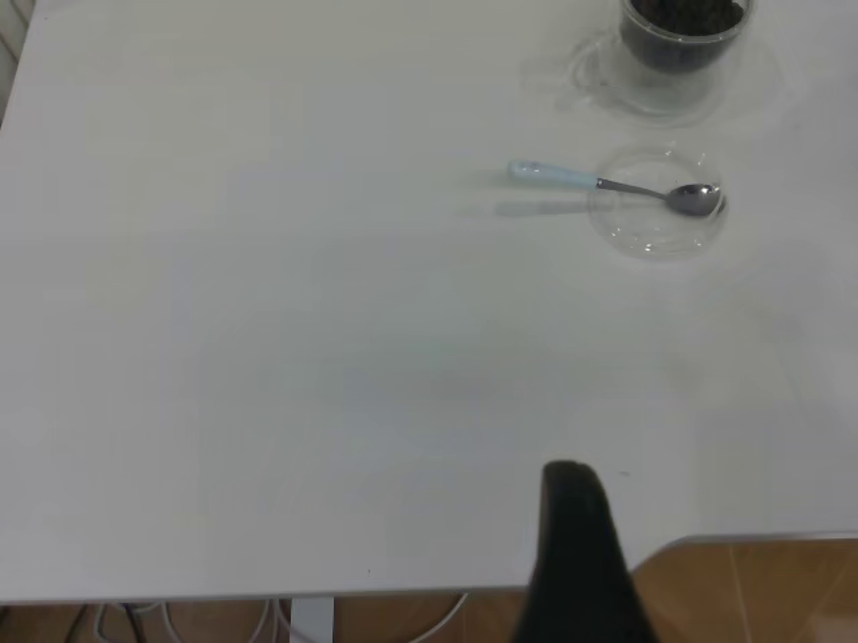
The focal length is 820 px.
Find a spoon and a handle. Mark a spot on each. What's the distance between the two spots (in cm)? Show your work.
Spoon: pixel (695, 200), depth ≈ 54.5 cm
Handle: pixel (526, 170), depth ≈ 55.9 cm
Offset across the image ≈ 11.2 cm
Depth offset = 55.9 − 54.5 = 1.4 cm
Straight-line distance = √(offset across the image² + depth offset²) = √(11.2² + 1.4²) = 11.3 cm
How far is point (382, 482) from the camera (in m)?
0.472
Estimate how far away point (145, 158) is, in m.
0.574
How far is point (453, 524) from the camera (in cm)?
46.1
